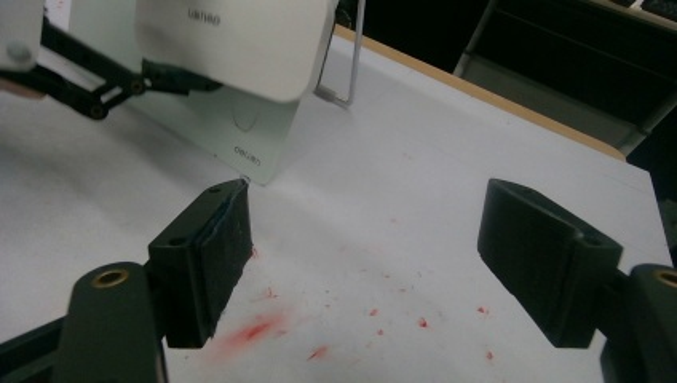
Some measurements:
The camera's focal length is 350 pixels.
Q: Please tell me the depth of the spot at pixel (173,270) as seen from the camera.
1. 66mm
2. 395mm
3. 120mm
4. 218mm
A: 1. 66mm
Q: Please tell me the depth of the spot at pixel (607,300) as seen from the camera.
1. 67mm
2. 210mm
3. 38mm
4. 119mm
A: 1. 67mm
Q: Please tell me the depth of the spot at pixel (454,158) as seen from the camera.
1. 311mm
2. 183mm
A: 1. 311mm
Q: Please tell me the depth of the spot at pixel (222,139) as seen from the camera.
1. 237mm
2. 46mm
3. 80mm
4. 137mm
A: 1. 237mm
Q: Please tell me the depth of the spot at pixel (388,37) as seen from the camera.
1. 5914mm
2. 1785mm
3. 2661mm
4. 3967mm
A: 2. 1785mm
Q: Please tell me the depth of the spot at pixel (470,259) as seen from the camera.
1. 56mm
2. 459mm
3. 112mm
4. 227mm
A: 4. 227mm
